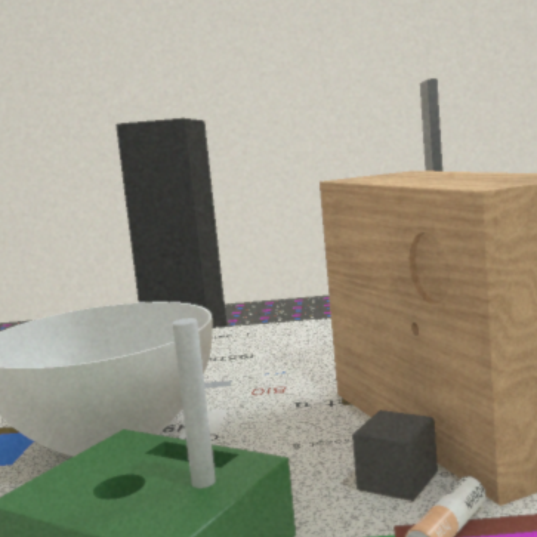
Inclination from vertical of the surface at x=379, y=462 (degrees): 0
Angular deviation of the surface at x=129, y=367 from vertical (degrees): 3
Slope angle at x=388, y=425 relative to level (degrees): 0
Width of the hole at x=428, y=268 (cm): 3.7
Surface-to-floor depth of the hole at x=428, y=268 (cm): 0.4
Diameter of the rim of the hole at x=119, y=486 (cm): 2.2
